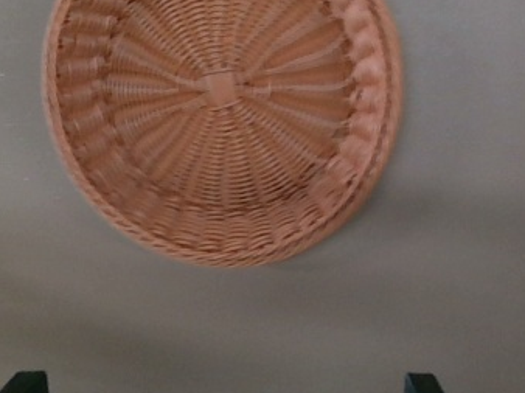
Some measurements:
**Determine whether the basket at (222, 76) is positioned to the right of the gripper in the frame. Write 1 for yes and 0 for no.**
0

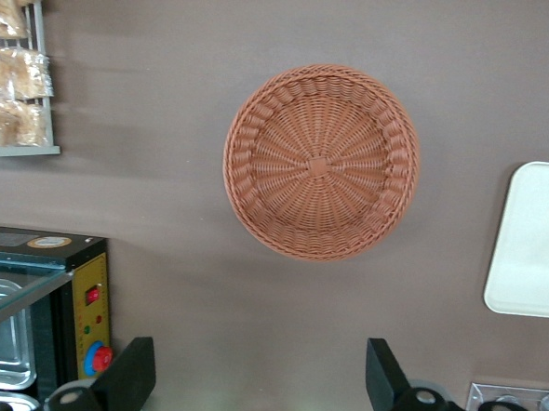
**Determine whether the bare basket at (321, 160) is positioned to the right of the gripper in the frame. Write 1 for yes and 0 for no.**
1

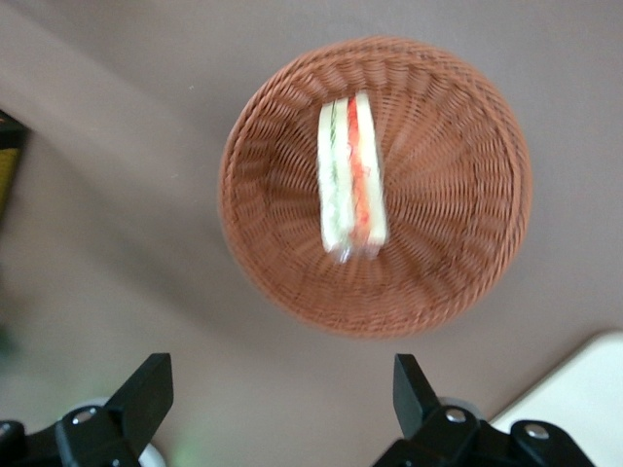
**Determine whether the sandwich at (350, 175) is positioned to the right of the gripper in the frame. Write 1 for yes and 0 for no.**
1

